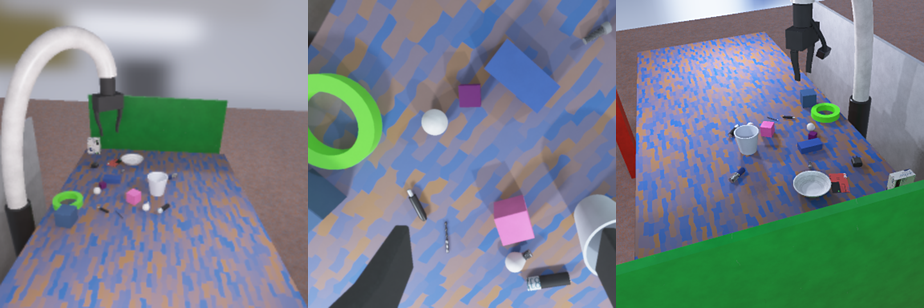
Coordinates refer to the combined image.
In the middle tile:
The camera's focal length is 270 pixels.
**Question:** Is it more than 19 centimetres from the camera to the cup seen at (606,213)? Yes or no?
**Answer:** yes

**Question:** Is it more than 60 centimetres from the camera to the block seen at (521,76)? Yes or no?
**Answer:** no

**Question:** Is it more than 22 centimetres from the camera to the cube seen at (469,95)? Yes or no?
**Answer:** yes

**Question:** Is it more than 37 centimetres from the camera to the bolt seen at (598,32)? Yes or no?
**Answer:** no

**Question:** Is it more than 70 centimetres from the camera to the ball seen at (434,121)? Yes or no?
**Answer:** no

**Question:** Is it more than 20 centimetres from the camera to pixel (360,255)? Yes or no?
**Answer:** yes

